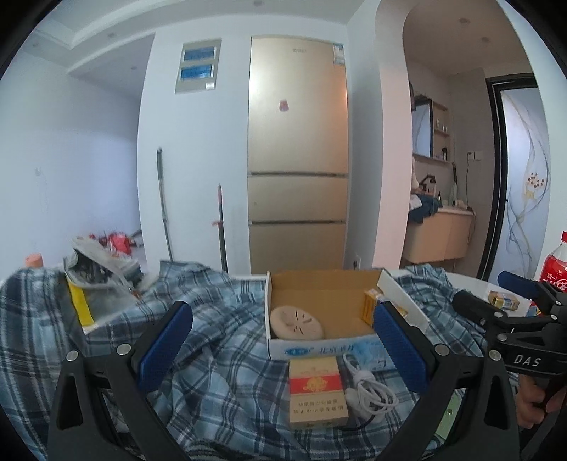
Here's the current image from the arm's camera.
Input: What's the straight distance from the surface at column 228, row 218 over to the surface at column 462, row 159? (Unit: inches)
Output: Just about 88 inches.
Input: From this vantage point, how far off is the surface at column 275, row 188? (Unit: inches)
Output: Approximately 41 inches.
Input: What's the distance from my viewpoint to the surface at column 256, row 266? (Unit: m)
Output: Estimated at 1.17 meters.
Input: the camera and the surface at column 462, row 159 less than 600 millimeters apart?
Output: No
